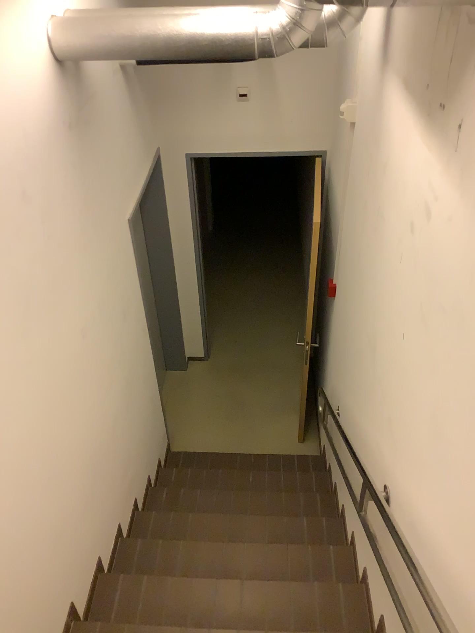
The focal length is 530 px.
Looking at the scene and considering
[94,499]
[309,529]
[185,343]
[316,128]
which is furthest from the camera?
[185,343]

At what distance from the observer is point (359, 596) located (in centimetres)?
223

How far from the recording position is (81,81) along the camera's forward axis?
2.16m

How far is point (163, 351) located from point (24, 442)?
3069 millimetres

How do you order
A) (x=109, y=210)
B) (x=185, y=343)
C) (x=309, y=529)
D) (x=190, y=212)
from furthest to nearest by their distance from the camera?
(x=185, y=343) → (x=190, y=212) → (x=309, y=529) → (x=109, y=210)

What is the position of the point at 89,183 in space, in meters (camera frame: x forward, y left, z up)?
(2.27, 0.64, 0.55)

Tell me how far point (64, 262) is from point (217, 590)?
1545mm

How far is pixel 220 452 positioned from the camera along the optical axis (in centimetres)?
406

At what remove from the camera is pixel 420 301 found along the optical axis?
1.49 meters

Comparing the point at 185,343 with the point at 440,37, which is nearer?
the point at 440,37

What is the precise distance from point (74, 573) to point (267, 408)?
264cm

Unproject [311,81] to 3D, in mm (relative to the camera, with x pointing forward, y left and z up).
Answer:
(3426, -490, 1487)

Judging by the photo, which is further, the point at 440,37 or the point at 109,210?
the point at 109,210

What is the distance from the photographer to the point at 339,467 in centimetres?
295

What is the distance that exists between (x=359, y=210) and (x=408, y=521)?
142 cm

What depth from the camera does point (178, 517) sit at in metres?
3.01

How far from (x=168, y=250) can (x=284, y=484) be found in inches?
78.7

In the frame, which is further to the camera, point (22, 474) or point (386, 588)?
point (386, 588)

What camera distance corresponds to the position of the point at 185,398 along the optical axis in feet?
15.3

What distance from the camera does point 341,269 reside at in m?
3.05

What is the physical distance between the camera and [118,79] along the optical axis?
2.70m

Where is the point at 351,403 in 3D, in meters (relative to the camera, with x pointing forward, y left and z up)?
(2.74, -0.60, -0.49)

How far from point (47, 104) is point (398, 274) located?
1329 millimetres
